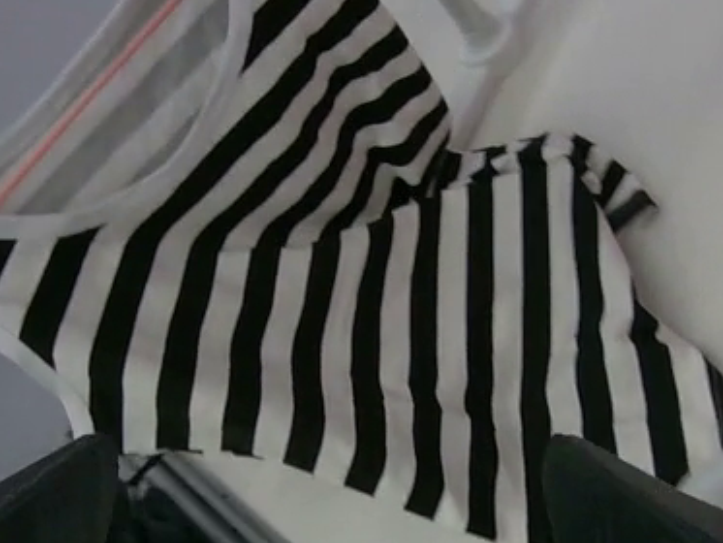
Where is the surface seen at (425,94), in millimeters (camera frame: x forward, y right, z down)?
(572, 46, -128)

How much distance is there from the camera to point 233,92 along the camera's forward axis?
0.46 metres

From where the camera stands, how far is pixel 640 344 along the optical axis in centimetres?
45.8

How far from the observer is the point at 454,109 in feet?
2.26

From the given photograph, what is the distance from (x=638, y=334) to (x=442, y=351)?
0.14m

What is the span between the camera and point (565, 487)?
134mm

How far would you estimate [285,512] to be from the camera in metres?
0.62

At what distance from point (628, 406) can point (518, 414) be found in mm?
74

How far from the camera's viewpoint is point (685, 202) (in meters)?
0.53

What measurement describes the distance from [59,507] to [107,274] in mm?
335

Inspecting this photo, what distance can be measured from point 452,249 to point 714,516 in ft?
1.60

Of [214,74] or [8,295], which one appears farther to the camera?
[214,74]

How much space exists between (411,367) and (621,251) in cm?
15.9

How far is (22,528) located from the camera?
9.9cm

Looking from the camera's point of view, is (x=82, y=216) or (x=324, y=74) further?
(x=324, y=74)

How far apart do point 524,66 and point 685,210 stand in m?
0.22

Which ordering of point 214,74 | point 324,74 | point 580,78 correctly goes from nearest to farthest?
1. point 214,74
2. point 324,74
3. point 580,78

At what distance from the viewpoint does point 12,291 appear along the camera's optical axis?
0.39 metres

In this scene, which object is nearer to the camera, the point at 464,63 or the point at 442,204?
the point at 442,204

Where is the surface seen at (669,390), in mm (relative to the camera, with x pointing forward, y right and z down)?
(436, 177, 69)

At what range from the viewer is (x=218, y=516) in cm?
67.2

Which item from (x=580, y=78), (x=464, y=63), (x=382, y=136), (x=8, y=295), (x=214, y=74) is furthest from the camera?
(x=464, y=63)

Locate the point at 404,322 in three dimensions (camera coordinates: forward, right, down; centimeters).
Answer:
(55.5, 3.1, 3.8)
